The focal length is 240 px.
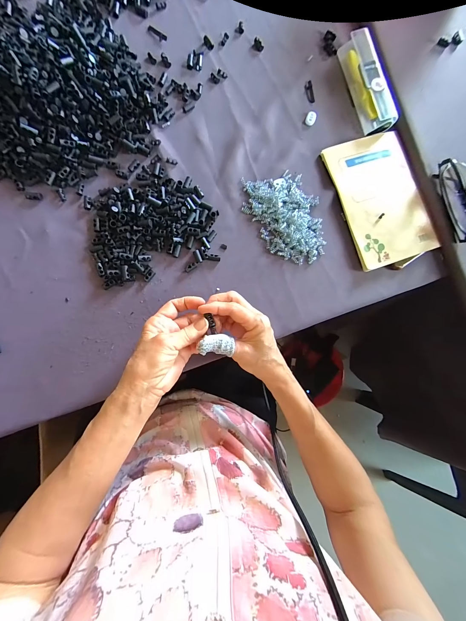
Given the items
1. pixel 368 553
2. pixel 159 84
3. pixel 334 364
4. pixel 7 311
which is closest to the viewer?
pixel 368 553

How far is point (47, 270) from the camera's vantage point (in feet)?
1.10

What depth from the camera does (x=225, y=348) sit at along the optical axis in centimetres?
28.1

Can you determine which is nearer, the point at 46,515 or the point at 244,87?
the point at 46,515

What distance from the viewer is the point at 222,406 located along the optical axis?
1.312 ft

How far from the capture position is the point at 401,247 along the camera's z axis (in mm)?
388

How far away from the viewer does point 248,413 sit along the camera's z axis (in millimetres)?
412

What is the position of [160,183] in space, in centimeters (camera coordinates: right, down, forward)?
(-10.6, -18.8, 35.9)

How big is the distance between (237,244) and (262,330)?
0.501 feet

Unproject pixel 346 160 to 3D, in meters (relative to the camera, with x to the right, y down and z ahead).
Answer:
(0.183, -0.243, 0.395)

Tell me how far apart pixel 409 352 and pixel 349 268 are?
30.5 centimetres

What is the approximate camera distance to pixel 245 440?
340mm

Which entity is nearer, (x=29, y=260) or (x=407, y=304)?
(x=29, y=260)

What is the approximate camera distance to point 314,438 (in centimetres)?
30.7

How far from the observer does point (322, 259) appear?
0.39 metres

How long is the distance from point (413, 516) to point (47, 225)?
212.3 cm

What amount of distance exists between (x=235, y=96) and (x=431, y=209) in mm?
371

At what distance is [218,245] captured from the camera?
1.194ft

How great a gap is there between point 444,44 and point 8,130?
0.72m

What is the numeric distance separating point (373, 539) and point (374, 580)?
36 mm

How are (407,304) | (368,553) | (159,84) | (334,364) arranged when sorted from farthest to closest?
(334,364)
(407,304)
(159,84)
(368,553)

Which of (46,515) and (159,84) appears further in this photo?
(159,84)

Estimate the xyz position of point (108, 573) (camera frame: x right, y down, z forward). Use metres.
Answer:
(-0.090, 0.191, 0.177)
